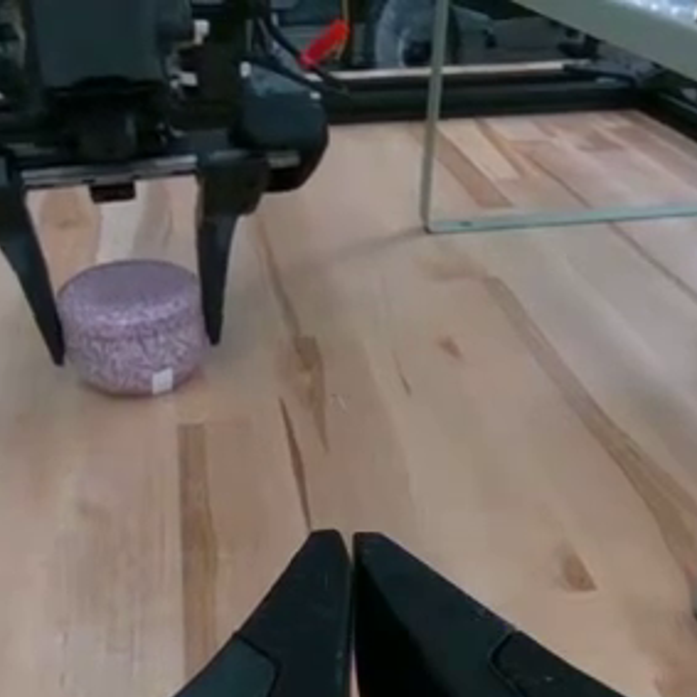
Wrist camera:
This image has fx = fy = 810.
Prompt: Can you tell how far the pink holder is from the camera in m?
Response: 0.325

